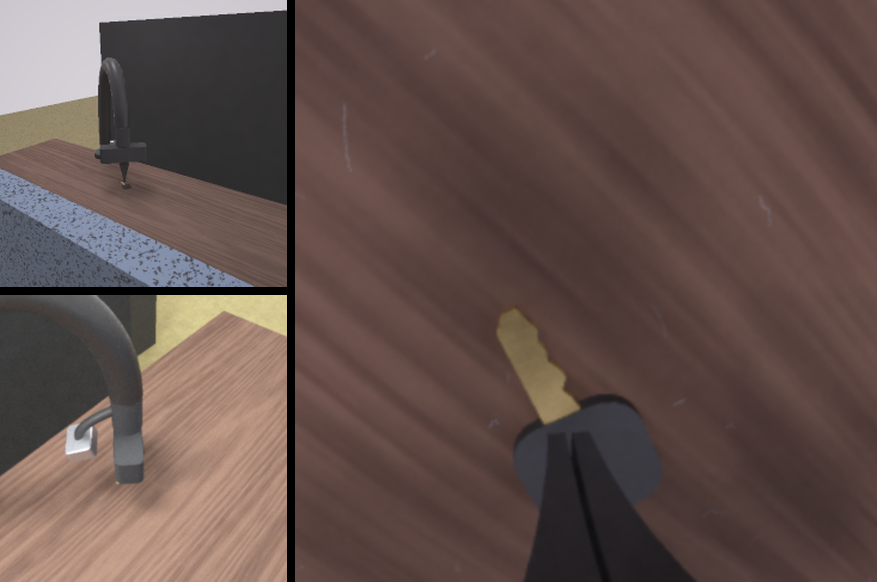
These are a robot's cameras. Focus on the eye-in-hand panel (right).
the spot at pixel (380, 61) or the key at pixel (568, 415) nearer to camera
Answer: the spot at pixel (380, 61)
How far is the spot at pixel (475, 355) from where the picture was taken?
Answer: 10.9 cm
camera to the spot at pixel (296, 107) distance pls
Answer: 9.1 cm
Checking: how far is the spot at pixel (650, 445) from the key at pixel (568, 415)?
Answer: 1.7 cm
